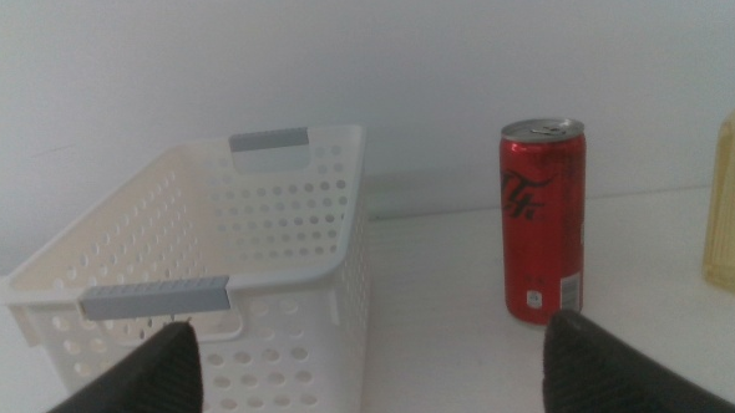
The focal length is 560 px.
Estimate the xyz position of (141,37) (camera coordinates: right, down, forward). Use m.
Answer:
(-0.226, -0.169, 0.564)

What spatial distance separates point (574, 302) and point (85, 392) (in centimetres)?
38.9

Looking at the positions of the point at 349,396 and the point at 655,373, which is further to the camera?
the point at 349,396

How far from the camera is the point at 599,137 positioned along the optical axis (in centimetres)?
61.9

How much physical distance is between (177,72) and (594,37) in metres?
0.425

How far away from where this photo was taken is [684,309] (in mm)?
439

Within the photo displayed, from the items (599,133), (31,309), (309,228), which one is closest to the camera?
(31,309)

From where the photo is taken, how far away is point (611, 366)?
0.093 meters

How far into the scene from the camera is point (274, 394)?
306mm

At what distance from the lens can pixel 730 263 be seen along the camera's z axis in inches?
17.35

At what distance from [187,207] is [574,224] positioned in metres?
0.327

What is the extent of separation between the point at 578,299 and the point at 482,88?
0.854 feet

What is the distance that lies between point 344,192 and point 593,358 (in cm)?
42.8

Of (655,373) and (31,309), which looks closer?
(655,373)

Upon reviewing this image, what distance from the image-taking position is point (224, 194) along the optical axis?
0.525 metres

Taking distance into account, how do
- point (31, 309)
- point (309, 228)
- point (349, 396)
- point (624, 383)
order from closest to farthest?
point (624, 383), point (31, 309), point (349, 396), point (309, 228)

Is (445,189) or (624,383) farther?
(445,189)

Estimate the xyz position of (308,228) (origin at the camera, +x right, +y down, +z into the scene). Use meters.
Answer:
(-0.057, 0.021, 0.537)

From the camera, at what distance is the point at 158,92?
0.588 metres

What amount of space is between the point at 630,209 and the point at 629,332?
0.727ft

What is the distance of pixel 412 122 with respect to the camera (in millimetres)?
606

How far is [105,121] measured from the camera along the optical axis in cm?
59.9

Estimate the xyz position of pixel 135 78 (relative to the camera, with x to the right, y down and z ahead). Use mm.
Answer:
(-240, -132, 581)
